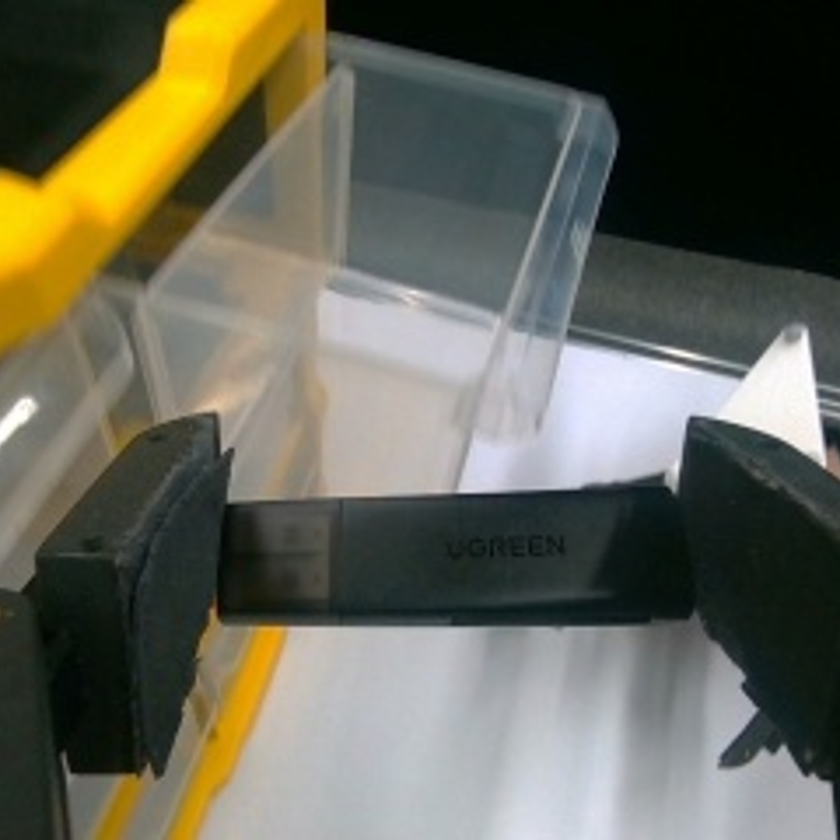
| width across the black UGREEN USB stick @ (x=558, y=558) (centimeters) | 1.4 |
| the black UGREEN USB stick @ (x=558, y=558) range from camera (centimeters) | 8.4 |
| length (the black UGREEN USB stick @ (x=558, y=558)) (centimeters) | 5.2 |
